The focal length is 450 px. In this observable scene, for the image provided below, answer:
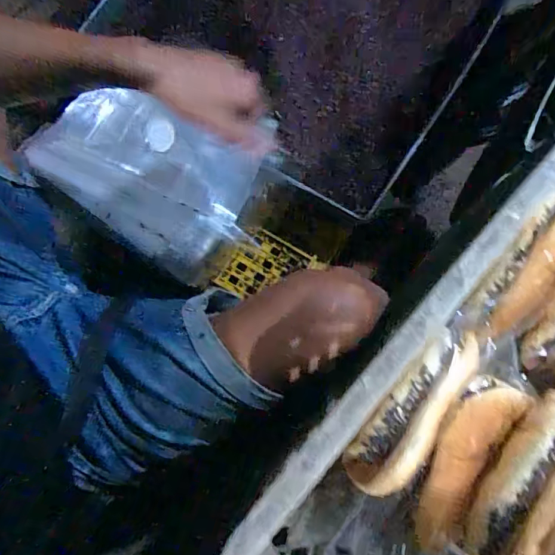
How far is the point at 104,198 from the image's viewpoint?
557 mm

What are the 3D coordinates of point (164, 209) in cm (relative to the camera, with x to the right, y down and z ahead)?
(-14.2, -8.5, 57.0)

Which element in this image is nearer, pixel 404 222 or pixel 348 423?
pixel 348 423

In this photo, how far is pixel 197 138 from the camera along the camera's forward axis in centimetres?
56.4

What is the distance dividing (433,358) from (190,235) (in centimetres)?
35.2

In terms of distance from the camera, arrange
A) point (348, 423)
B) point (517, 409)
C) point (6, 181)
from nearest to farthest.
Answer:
point (348, 423)
point (517, 409)
point (6, 181)

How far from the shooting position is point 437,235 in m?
0.564

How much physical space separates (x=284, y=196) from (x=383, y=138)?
14.5 centimetres

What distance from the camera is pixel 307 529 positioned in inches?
14.76

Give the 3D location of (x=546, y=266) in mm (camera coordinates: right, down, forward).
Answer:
(205, -9, 342)

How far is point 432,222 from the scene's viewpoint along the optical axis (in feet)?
1.852

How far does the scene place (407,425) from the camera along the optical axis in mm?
306

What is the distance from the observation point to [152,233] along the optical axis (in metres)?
0.568

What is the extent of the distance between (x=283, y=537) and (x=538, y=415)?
221 mm

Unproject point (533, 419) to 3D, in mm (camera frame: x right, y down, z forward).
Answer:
(187, 103, 328)

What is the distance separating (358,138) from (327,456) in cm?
42.5

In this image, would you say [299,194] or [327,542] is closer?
[327,542]

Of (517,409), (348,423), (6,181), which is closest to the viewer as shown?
(348,423)

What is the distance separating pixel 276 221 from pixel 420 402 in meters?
0.348

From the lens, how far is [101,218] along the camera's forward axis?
55.8 centimetres

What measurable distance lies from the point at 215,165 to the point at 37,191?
0.696ft

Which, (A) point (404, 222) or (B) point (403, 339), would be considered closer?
(B) point (403, 339)

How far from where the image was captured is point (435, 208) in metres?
0.561
